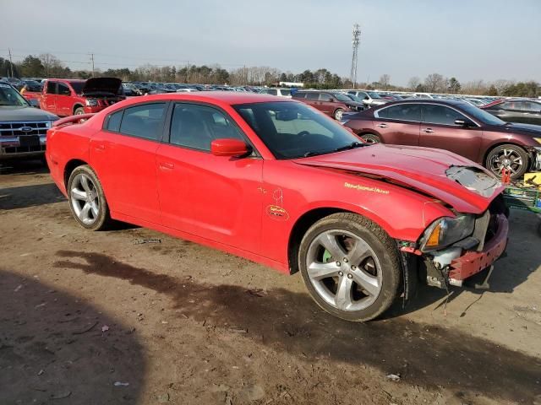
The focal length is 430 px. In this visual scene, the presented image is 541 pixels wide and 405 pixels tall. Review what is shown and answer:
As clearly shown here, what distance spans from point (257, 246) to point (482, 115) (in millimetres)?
7160

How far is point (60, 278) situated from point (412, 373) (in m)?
3.08

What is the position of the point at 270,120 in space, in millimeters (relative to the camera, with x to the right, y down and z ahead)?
(-4, -760, 3994)

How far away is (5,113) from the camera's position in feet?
26.8

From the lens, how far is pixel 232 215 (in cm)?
373

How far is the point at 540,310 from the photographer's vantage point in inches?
139

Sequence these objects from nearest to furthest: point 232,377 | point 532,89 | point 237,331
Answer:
point 232,377 → point 237,331 → point 532,89

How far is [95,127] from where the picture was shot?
500cm

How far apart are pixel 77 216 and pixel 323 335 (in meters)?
3.60

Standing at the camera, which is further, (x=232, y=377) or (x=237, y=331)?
(x=237, y=331)

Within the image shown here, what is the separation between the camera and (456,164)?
389 cm

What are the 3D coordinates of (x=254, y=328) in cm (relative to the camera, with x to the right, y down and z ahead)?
(-12, 93, 319)

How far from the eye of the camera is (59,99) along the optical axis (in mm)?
16266

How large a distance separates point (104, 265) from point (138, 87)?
36.2m

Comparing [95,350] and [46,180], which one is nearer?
[95,350]

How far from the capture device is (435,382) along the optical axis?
8.64 ft

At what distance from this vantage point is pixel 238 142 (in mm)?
3543

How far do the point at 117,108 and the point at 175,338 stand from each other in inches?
115

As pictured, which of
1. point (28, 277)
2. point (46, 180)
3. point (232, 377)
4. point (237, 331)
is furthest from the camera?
point (46, 180)

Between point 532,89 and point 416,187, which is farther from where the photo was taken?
point 532,89

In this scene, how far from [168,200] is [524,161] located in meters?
6.95

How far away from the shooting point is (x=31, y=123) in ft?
27.1

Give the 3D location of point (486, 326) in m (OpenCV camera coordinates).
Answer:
(1.63, 0.94, 3.26)
